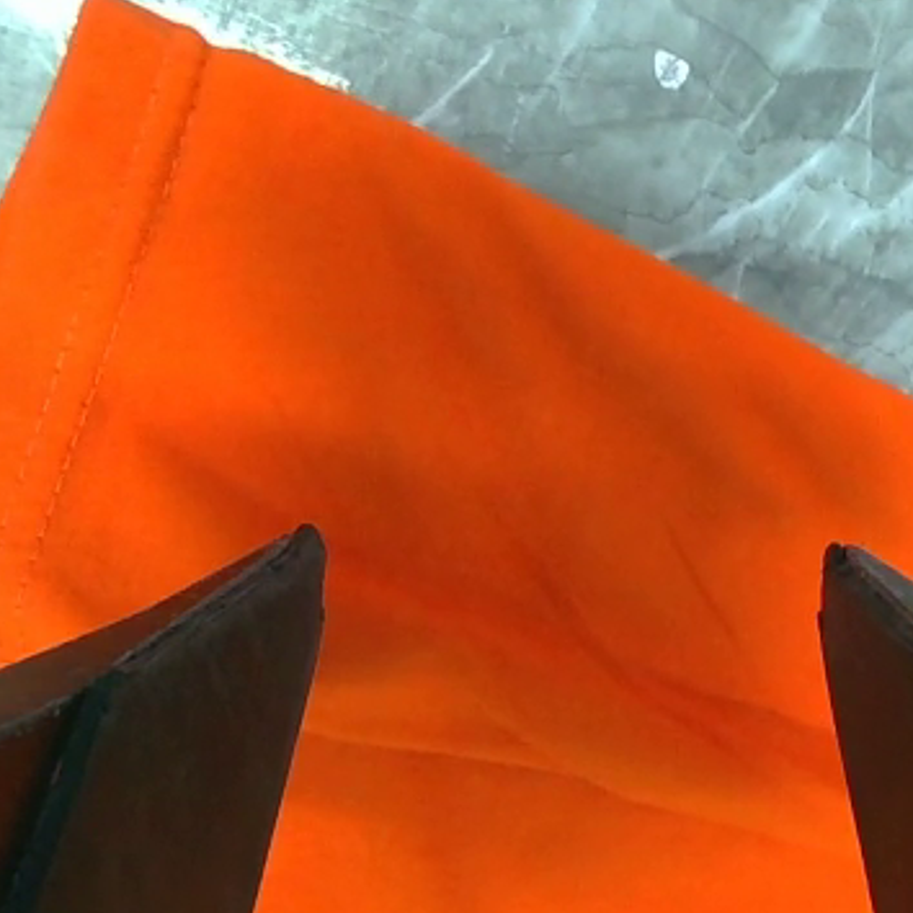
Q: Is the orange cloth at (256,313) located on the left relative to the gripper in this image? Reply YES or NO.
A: YES
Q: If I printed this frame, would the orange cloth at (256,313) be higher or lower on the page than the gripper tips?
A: higher
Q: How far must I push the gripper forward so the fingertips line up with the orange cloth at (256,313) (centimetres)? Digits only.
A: 4.3
